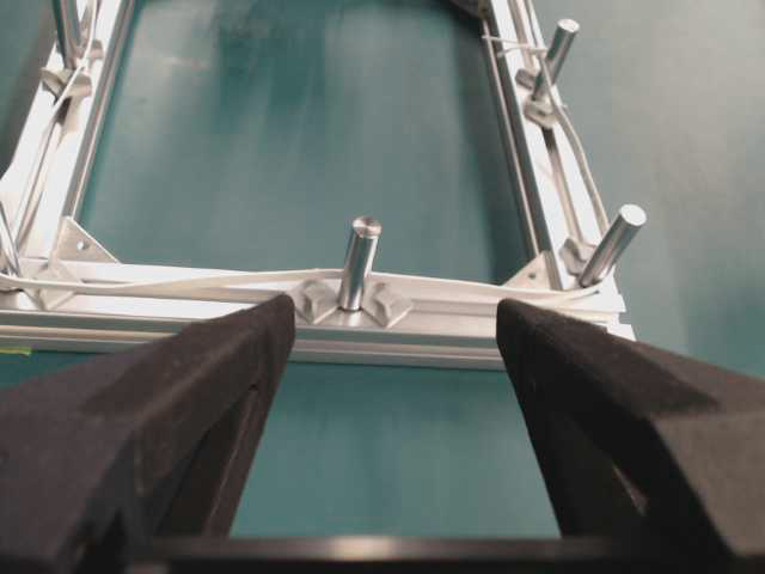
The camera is thirty-one centimetres above the work surface.
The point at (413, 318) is three centimetres above the work surface.
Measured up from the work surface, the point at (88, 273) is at three centimetres.
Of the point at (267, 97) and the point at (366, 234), the point at (267, 97) is lower.
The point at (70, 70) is three centimetres above the work surface.
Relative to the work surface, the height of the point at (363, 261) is seven centimetres.
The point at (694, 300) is zero centimetres above the work surface.
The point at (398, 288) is three centimetres above the work surface.
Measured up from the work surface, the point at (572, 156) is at three centimetres.
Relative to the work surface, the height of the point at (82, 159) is two centimetres.
